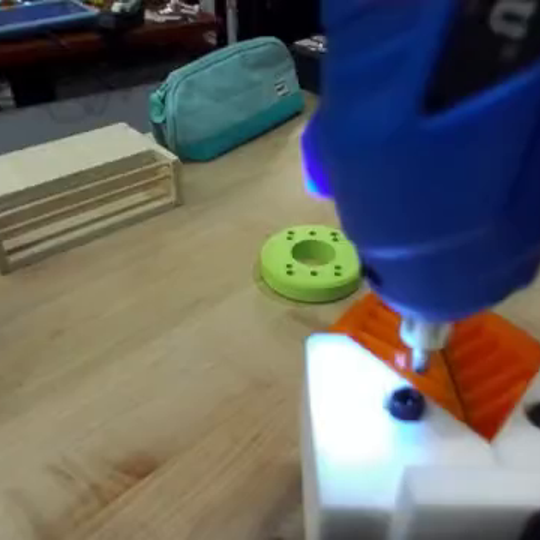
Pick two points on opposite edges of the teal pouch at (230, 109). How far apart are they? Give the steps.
Actual span ≈ 10.7 cm
Opposite edges: (203, 56), (246, 141)
Apparent span = √((246 − 203)² + (141 − 56)²) = 95 px
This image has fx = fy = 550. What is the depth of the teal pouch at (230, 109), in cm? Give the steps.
Distance from the camera = focal length × actual span / apparent span = 550 × 10.7 / 95 = 61.9 cm
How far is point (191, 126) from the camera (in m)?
0.609
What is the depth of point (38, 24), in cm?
134.6
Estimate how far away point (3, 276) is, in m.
0.459
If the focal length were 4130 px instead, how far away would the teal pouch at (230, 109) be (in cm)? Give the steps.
Distance from the camera = focal length × actual span / apparent span = 4130 × 10.7 / 95 = 465.2 cm
